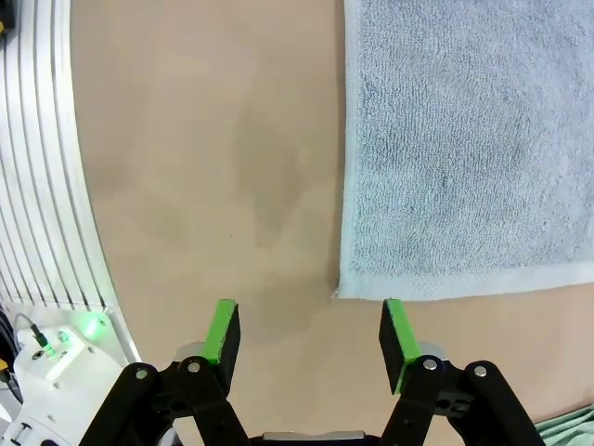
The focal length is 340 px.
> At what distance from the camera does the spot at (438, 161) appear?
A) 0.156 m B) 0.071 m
A
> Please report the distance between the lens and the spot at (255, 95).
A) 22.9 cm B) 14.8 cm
B
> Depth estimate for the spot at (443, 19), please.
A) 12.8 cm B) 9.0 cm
A
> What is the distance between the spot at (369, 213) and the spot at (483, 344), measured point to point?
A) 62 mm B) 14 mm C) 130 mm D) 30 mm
C
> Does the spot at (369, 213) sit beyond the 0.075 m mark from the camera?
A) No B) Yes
B
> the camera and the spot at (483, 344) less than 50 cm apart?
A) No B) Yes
B
